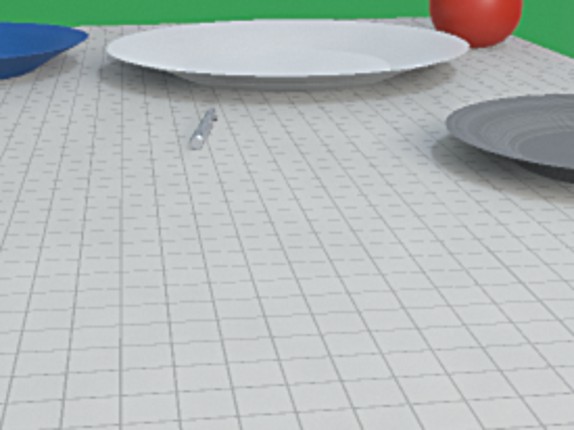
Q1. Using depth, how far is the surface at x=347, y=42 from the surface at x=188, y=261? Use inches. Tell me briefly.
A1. It's about 19.0 in.

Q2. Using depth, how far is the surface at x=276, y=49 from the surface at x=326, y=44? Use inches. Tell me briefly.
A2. It's about 1.6 in.

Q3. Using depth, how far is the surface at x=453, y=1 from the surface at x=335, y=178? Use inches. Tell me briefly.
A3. It's about 15.0 in.

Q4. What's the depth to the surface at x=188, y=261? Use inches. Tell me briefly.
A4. 14.9 in or so.

